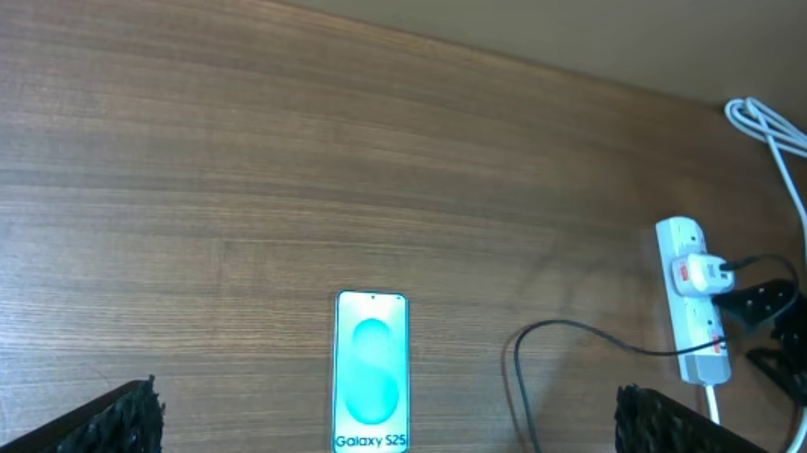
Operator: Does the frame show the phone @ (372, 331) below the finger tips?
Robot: no
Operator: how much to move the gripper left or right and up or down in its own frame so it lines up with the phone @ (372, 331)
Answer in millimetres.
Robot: 24 millimetres left, 212 millimetres down
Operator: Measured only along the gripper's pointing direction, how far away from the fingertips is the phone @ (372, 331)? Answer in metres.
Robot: 0.305 metres
